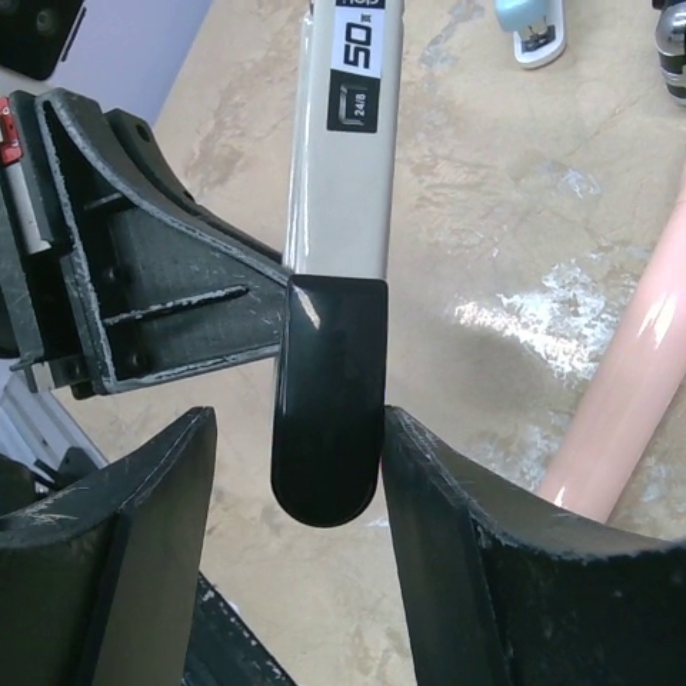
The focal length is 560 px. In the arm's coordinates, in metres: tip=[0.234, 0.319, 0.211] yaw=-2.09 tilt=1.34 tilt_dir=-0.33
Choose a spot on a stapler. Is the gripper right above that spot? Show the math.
Stapler: at (535, 22)
Going straight down, the gripper lands at: (294, 419)
Gap right in the image ≈ 0.056 m
Gap up in the image ≈ 0.262 m
Image right, in the arm's axes = (cos(yaw), sin(yaw)) = (cos(-2.09), sin(-2.09)) = (-0.496, -0.868)
Image up, in the arm's axes = (-sin(yaw), cos(yaw)) = (0.868, -0.496)
Move = gap right × image right + gap up × image up = 0.056 × (-0.496, -0.868) + 0.262 × (0.868, -0.496) = (0.200, -0.179) m
New position = tip + move = (0.234, 0.319) + (0.200, -0.179) = (0.434, 0.140) m
Length of the move = √(0.200² + (-0.179)²) = 0.268 m
Lined up (within 0.02 m)? 0.268 ≥ 0.02, so no
